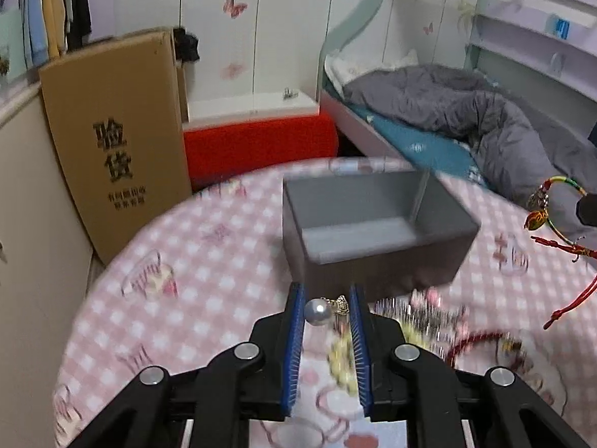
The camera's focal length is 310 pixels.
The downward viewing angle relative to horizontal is 41°.
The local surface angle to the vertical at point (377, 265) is 0°.
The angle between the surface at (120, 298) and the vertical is 90°.
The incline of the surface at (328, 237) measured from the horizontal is 2°.
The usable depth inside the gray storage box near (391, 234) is 6.1cm.
